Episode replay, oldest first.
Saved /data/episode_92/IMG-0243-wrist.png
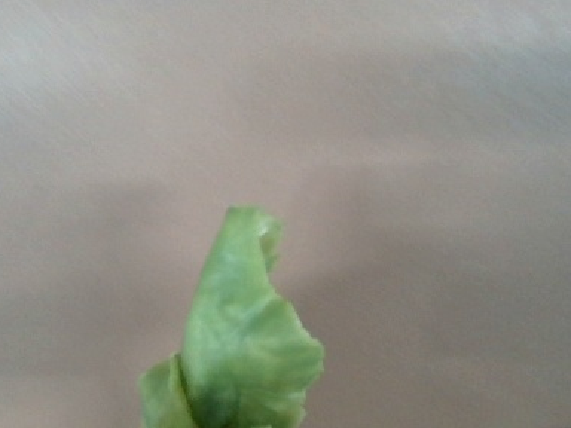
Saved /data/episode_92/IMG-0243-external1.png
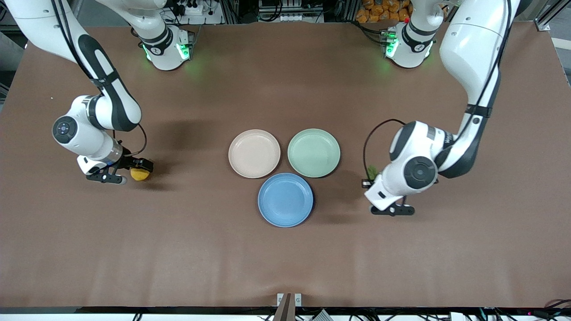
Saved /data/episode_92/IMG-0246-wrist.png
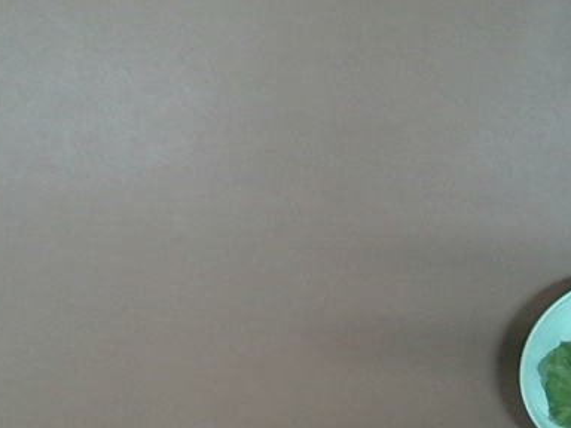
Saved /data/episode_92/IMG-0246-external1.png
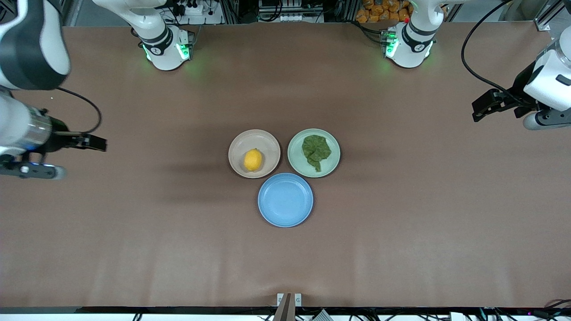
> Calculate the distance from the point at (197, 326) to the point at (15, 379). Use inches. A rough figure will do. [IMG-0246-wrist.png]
9 inches
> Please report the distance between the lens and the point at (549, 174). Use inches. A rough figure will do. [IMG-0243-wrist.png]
10 inches
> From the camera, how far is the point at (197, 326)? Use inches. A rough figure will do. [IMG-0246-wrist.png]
24 inches
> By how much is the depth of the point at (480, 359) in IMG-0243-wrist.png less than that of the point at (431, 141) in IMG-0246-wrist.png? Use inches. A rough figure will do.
14 inches
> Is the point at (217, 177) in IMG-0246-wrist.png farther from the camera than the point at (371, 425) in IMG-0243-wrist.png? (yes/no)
yes
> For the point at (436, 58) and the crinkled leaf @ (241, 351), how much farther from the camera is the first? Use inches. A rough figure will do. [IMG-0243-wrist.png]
4 inches
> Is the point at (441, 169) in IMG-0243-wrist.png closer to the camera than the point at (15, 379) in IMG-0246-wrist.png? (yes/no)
yes
